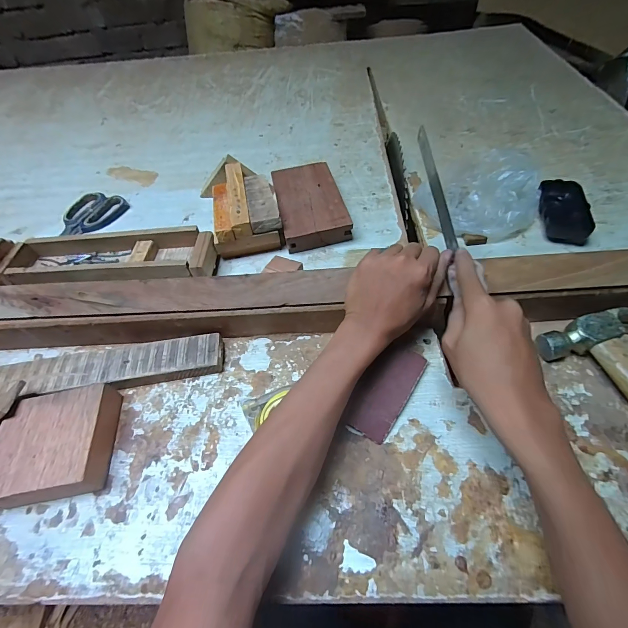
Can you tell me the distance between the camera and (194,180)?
59.9 centimetres

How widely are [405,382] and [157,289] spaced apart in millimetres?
273

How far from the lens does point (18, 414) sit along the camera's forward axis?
318mm

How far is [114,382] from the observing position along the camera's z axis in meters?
0.351

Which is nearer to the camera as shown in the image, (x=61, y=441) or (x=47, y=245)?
(x=61, y=441)

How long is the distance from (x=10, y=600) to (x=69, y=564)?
0.045 m

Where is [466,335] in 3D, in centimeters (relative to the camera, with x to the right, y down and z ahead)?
(11.8, 1.7, 26.3)

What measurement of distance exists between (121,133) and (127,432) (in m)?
0.667

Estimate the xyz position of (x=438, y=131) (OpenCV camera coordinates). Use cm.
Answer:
(23.3, -34.2, 63.5)

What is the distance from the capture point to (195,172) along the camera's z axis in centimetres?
61.2

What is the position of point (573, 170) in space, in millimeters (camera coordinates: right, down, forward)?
(412, -228, 537)

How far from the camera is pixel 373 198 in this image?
0.530 metres

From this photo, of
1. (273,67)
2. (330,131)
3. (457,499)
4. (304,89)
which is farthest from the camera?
(273,67)

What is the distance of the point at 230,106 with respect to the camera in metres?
0.768

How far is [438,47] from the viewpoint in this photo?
2.921 ft

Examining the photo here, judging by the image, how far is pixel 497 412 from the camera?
0.774 feet

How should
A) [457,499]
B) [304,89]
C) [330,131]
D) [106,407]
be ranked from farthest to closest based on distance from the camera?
[304,89], [330,131], [106,407], [457,499]

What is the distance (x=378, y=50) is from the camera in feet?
2.965

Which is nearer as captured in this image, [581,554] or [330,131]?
[581,554]

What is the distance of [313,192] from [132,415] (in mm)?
372

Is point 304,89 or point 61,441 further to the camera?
point 304,89

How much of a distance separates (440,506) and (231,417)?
0.203 m

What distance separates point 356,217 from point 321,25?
124.3 centimetres
